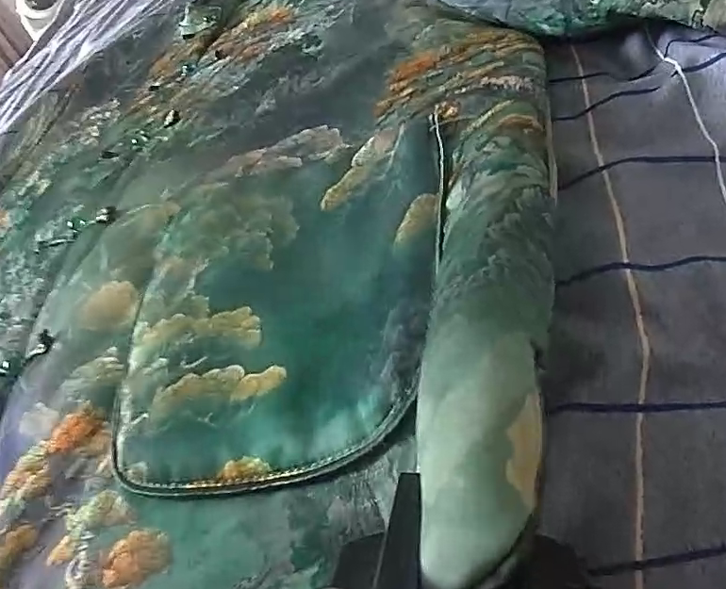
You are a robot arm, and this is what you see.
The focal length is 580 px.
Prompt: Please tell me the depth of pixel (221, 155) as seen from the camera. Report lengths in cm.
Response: Around 30.7 centimeters

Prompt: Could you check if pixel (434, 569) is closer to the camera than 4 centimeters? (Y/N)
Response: N

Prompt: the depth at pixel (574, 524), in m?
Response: Around 0.140 meters

